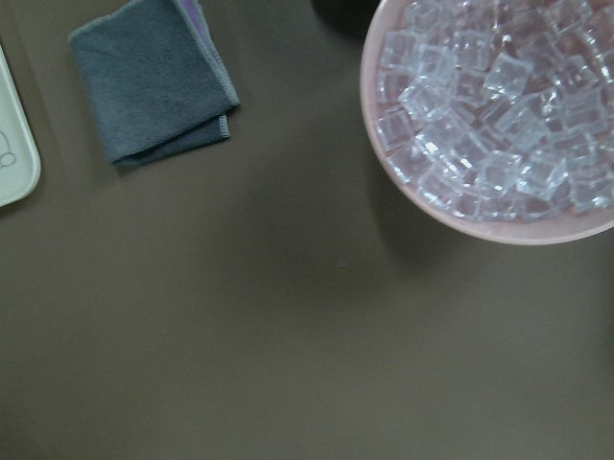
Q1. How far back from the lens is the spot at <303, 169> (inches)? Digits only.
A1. 15.2

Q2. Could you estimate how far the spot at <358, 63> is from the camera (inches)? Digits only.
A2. 14.7

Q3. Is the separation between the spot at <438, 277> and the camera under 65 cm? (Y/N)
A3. Y.

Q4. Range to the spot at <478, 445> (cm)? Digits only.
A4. 38.3

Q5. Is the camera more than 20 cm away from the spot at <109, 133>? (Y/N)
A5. Y.

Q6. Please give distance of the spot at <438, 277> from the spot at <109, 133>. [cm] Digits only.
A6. 31.3

